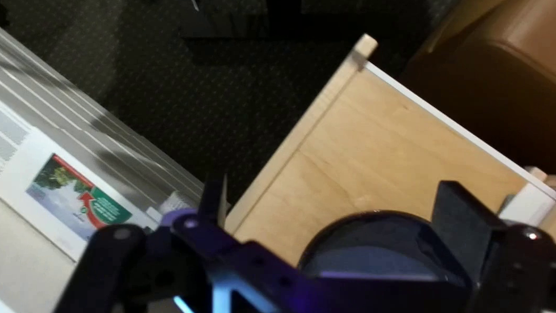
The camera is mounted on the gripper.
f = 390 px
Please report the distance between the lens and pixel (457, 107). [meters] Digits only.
0.667

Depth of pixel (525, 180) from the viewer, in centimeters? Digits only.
44.5

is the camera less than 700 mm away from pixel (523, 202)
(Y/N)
Y

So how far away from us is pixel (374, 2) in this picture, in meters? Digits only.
1.168

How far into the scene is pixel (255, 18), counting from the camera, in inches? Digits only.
45.2

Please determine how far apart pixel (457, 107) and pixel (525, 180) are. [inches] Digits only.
9.8

